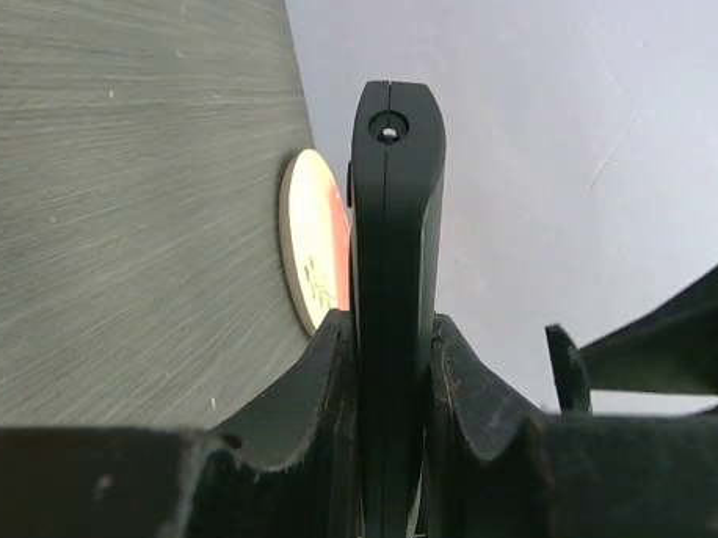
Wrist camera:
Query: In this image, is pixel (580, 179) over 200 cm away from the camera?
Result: No
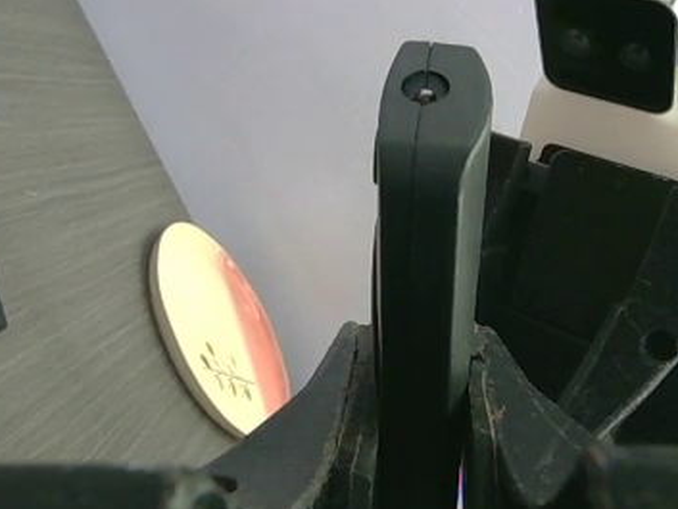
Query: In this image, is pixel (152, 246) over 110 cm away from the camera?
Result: No
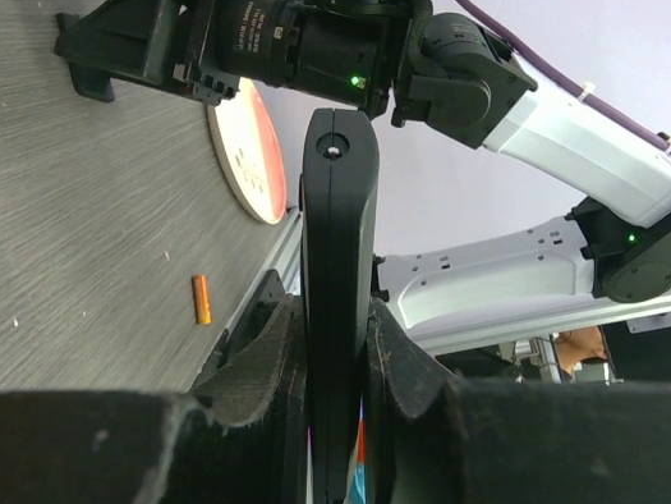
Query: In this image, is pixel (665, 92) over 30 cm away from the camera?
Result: Yes
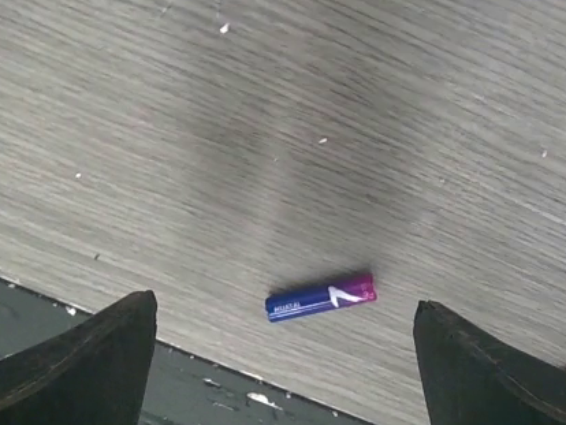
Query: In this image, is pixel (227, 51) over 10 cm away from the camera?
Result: Yes
